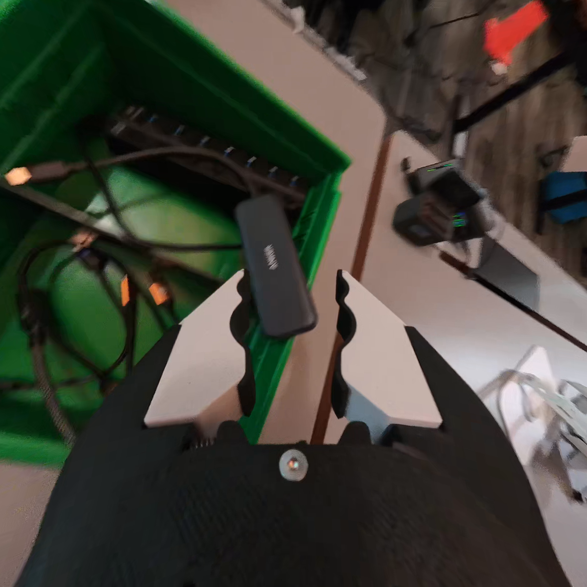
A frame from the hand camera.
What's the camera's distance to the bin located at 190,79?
19.1 cm
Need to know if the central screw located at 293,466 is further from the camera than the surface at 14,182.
no
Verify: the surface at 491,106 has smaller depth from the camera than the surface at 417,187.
no
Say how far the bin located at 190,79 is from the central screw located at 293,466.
25.8 cm
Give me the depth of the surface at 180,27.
16.2 cm
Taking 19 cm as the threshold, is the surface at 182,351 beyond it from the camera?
no
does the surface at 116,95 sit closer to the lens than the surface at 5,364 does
no
